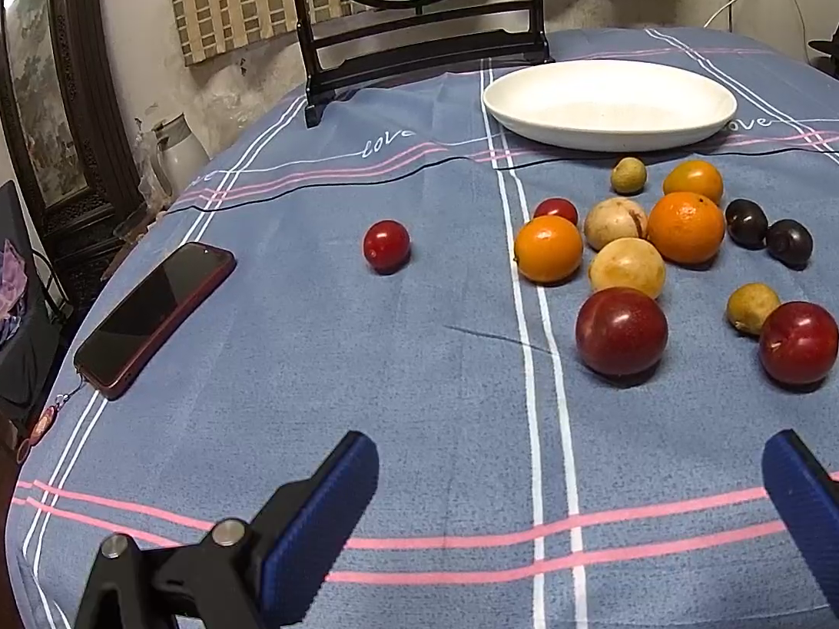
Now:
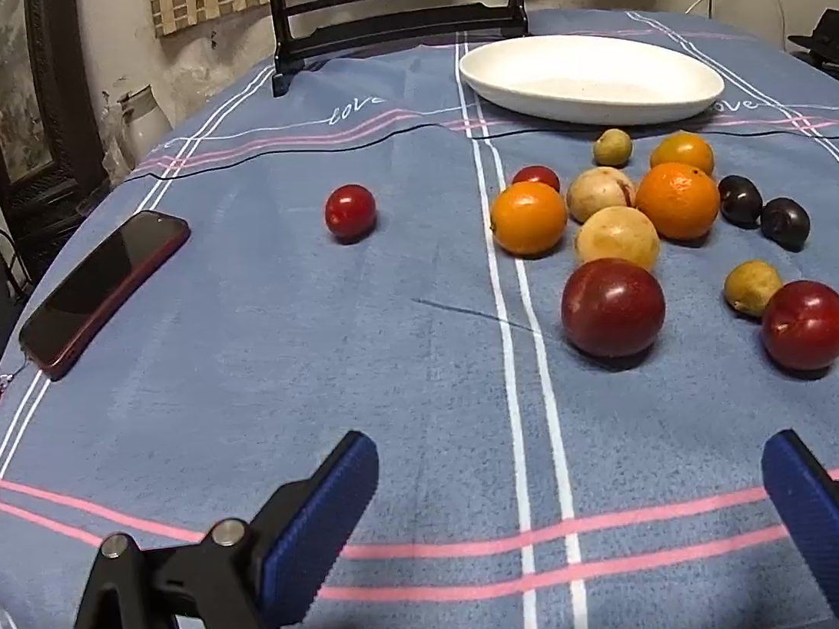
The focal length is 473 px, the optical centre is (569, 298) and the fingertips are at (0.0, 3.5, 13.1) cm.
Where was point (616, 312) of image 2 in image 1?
[621, 337]
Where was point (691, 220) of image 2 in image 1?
[696, 246]
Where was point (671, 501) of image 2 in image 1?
[663, 501]
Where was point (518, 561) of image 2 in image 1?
[531, 550]
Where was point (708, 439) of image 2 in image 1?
[701, 449]
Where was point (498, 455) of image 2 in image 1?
[518, 462]
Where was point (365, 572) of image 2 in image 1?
[403, 560]
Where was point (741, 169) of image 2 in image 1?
[750, 191]
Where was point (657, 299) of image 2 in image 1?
[659, 324]
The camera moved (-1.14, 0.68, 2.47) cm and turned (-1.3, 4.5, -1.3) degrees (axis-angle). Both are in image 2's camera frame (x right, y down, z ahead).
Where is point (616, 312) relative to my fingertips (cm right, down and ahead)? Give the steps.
Same point in image 1: (621, 337)
Lens distortion: small
Without the rotation = (621, 337) rotated by (1.3, -4.5, 1.3) degrees = (583, 327)
Parallax in x = 583 − 616 = -33 px
Pixels from centre = 583 − 569 = 14 px
Depth = (focal length × move right − pixels from centre × move ahead) / parallax = (473 × (-1.14) − 14 × 2.47) / (-33) = (-539.22 − 34.58) / (-33) = -573.8 / (-33) = 17.4 cm
Right of the camera = (x − centre x) × depth / focal length = (616 − 569) × 17.4 / 473 = 1.7 cm
Down from the camera = (y − centre y) × depth / focal length = (312 − 298) × 17.4 / 473 = 0.5 cm
Offset = (right, down, depth) − fingertips = (1.7, 0.5, 17.4) − (0.0, 3.5, 13.1) = (1.7, -3.0, 4.3) cm
Between the fingers? no
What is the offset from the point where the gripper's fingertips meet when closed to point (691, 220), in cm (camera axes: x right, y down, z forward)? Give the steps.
Same point in image 1: (696, 246)
Lens distortion: small
Without the rotation = (696, 246) rotated by (1.3, -4.5, 1.3) degrees = (658, 239)
Parallax in x = 658 − 691 = -33 px
Pixels from centre = 658 − 569 = 89 px
Depth = (focal length × move right − pixels from centre × move ahead) / parallax = (473 × (-1.14) − 89 × 2.47) / (-33) = (-539.22 − 219.83) / (-33) = -759.05 / (-33) = 23.0 cm
Right of the camera ≈ 6.1 cm
Down from the camera ≈ -3.9 cm
Offset = (right, down, depth) − fingertips = (6.1, -3.9, 23.0) − (0.0, 3.5, 13.1) = (6.1, -7.4, 9.9) cm
Between the fingers? no
